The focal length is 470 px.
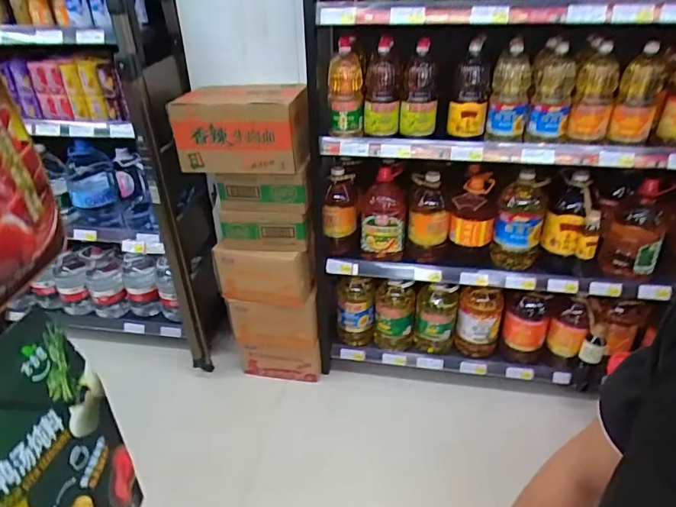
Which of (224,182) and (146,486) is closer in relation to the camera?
(224,182)

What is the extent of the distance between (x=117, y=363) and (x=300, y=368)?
0.820 meters

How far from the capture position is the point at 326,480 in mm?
1562

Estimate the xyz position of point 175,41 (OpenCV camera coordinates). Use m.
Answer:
(-0.477, -0.623, 1.396)

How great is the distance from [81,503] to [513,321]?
1.531 meters

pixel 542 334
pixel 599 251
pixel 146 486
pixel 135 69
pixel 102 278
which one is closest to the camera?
pixel 135 69

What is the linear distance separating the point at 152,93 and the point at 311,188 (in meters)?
0.611

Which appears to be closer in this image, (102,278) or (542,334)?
(542,334)

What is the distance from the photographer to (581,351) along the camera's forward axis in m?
1.592

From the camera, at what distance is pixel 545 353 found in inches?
67.20

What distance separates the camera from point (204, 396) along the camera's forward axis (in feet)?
6.892

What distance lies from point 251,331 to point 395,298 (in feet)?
1.836

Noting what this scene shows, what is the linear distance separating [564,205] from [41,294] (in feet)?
6.609

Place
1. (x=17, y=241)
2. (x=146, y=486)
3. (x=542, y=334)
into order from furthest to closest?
1. (x=146, y=486)
2. (x=542, y=334)
3. (x=17, y=241)

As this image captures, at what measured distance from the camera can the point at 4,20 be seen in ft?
4.516

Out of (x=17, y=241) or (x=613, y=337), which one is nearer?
(x=17, y=241)

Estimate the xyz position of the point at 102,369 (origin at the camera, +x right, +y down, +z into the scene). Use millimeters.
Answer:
(-1006, 494, 2027)

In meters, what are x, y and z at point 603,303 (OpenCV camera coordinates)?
(0.869, 0.164, 1.553)

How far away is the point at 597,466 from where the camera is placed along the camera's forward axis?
0.439 metres

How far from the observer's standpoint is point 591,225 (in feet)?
4.562

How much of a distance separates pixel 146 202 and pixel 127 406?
3.145 feet

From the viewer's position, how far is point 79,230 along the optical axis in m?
1.763

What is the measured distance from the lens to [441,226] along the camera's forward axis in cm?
156.4
